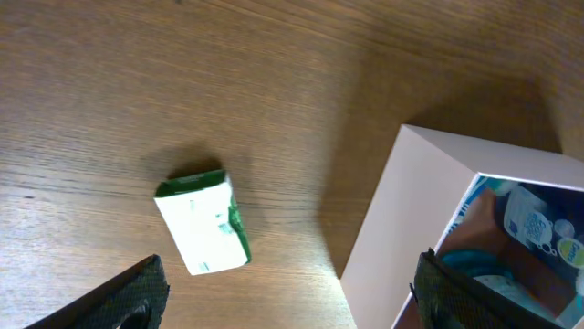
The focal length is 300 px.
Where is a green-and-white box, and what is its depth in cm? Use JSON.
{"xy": [193, 197], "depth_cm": 22.8}
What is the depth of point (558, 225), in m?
0.247
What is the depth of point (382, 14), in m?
0.220
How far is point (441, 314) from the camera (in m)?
0.081
